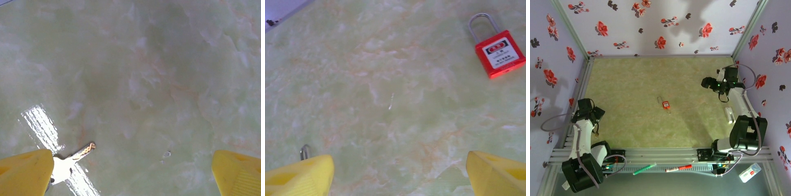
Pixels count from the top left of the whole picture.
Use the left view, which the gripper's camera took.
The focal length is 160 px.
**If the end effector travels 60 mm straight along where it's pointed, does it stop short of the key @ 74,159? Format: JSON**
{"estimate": false}

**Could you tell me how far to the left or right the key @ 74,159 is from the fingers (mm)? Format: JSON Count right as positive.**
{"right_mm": -54}

